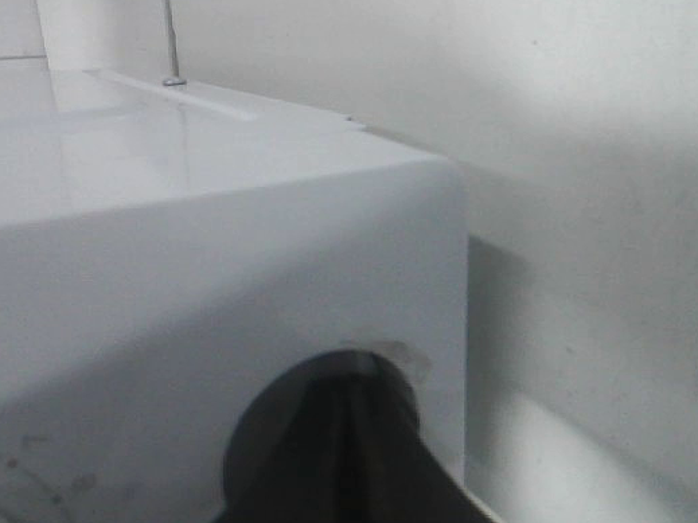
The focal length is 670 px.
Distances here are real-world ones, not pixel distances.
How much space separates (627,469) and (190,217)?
0.082 metres

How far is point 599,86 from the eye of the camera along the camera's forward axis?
0.340 ft

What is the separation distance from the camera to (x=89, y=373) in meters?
0.088

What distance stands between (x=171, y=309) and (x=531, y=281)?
0.068 meters

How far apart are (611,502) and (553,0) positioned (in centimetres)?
8.5

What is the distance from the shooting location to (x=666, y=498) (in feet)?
0.353

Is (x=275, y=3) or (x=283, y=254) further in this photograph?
(x=275, y=3)

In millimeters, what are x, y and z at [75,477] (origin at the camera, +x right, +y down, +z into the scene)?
(-37, 29, 91)

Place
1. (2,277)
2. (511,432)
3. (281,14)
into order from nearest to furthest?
(2,277)
(511,432)
(281,14)

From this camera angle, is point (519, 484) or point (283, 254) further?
point (519, 484)

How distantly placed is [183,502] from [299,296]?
3.5 centimetres

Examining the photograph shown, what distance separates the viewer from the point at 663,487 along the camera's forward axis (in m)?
0.108

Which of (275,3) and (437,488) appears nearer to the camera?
(437,488)

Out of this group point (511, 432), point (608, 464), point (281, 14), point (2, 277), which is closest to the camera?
point (2, 277)

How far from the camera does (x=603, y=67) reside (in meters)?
0.102

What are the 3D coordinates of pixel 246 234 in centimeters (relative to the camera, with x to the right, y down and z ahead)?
(-1.4, -0.4, 9.4)

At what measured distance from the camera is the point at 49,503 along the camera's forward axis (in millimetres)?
90

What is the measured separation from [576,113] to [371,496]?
0.068m

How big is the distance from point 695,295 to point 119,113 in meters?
0.144

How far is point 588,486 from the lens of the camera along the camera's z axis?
123 millimetres

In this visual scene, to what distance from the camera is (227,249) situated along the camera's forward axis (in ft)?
0.304

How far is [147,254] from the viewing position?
0.288 ft

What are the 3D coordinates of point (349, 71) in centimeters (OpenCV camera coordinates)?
(0.0, -4.9, 17.2)
